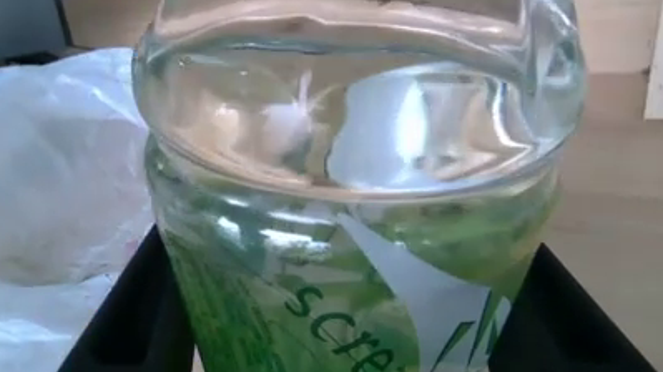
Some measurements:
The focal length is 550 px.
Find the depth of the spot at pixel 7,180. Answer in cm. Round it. 48
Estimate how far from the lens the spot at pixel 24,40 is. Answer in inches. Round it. 31
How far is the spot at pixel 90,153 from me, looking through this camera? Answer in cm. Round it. 54
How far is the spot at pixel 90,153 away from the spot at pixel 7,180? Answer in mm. 85
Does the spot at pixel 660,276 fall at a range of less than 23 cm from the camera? no
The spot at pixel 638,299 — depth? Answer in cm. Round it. 32
